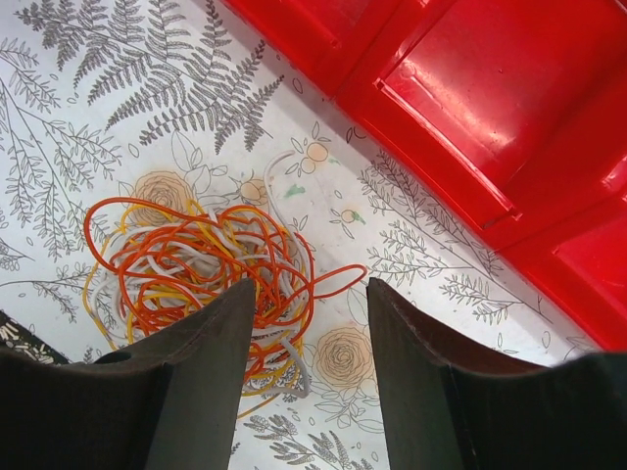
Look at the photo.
What's the distance between point [198, 227] and point [23, 298], in mm? Leave out the unit. 122
Roughly how far is point [505, 359] from point [98, 329] in the actual scene, in mm? Leave out the unit. 236
Checking: how far is point [98, 329] from my camera right now, in mm? Leave out the unit. 236
Relative to the camera, is point [505, 359] farther off than point [198, 227]? no
I'd like the distance from the camera to point [244, 100]. (Unit: mm) Leave out the unit. 229
